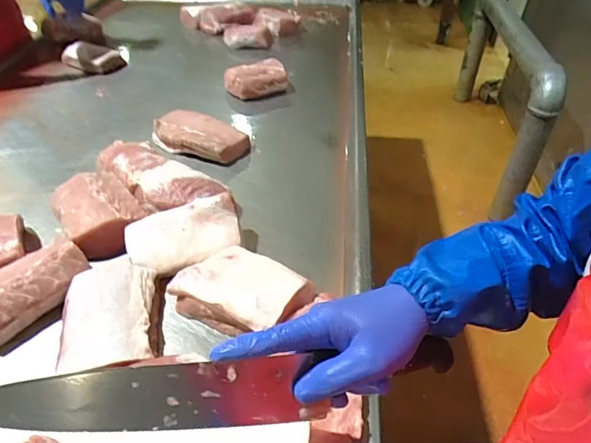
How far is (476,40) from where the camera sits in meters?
2.517

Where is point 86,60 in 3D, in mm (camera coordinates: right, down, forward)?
(-631, -486, 1316)

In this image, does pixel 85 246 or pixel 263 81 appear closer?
pixel 85 246

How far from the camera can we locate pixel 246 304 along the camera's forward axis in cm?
61.1

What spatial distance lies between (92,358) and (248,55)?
1219 mm

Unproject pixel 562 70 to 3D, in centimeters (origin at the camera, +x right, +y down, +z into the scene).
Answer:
(94.2, -53.5, 154.0)

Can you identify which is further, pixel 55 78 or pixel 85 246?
pixel 55 78

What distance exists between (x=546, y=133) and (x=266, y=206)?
4.175 feet

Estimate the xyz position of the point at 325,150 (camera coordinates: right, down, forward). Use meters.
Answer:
(0.072, -0.169, 1.036)

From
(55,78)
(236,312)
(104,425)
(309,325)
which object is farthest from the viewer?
(55,78)

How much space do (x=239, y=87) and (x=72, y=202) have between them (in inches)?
23.14

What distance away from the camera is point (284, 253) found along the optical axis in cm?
76.7

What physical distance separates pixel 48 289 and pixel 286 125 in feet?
2.278

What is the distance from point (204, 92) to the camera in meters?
1.269

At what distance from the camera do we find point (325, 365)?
0.325 metres

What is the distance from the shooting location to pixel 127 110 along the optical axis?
1158mm

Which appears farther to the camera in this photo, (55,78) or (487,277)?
(55,78)

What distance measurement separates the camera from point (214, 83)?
4.191 feet

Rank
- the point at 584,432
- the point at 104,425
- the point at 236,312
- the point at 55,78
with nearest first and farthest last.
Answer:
the point at 584,432
the point at 104,425
the point at 236,312
the point at 55,78

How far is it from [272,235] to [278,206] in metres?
0.081

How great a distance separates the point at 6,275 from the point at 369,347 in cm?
56.5

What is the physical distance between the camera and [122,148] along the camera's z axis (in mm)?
904

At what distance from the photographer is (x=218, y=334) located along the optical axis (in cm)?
63.6
